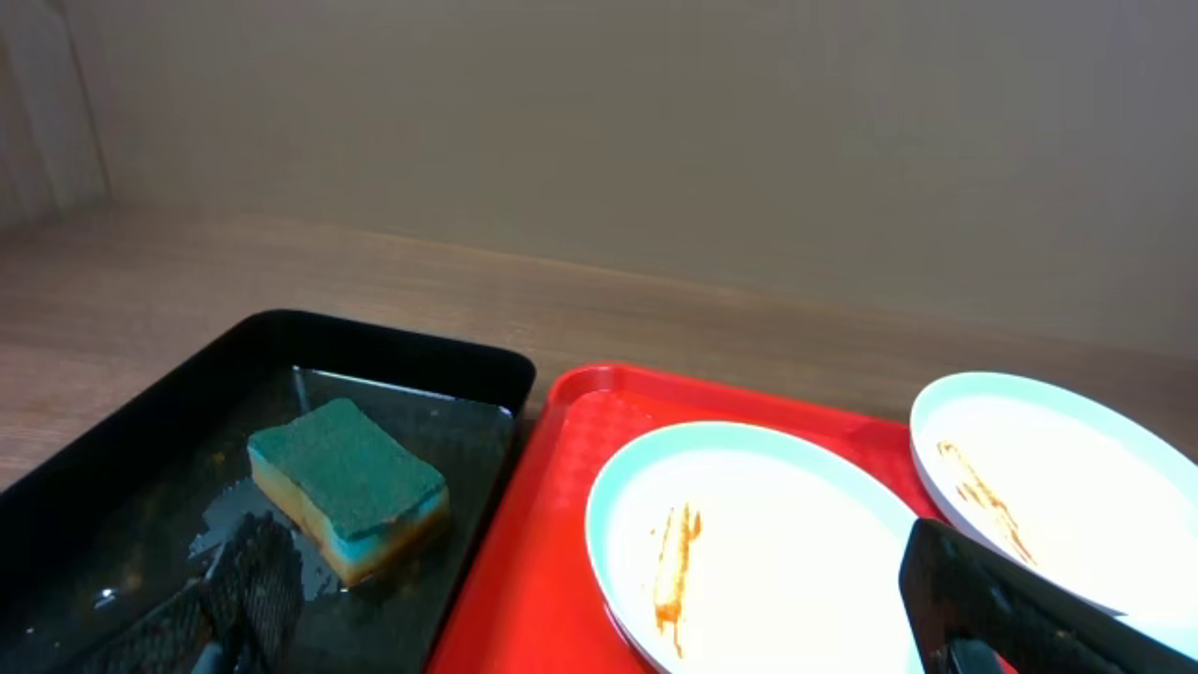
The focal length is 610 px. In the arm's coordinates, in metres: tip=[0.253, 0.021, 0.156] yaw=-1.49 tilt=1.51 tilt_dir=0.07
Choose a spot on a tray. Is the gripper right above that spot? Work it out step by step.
Tray: pixel (543, 543)
Going straight down, the gripper lands: below the picture
Gap right in the picture ≈ -0.005 m
Gap up in the picture ≈ 0.147 m
Picture right, in the arm's axes = (cos(yaw), sin(yaw)) = (cos(-1.49), sin(-1.49)) = (0.081, -0.997)
Picture up, in the arm's axes = (-sin(yaw), cos(yaw)) = (0.997, 0.081)
Move = gap right × picture right + gap up × picture up = -0.005 × (0.081, -0.997) + 0.147 × (0.997, 0.081) = (0.146, 0.017) m
Target = tip + move = (0.253, 0.021) + (0.146, 0.017) = (0.399, 0.038) m
Distance to move = √(0.146² + 0.017²) = 0.147 m
Lined up (within 0.02 m)? 0.147 ≥ 0.02, so no
